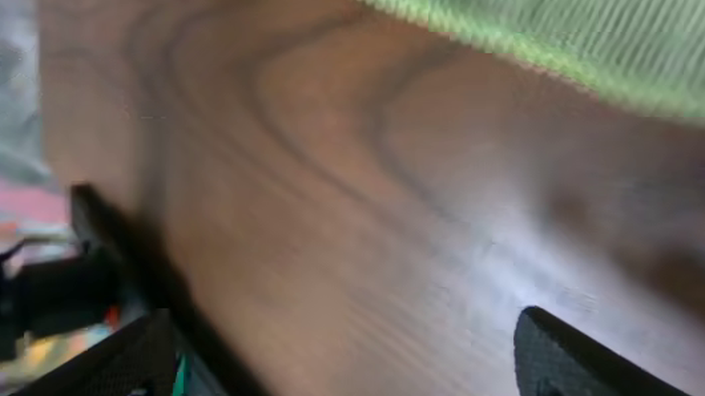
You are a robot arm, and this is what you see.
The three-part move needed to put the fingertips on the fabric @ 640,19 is 7 centimeters to the right, 6 centimeters up and 3 centimeters forward.
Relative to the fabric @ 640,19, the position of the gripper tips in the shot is lower.
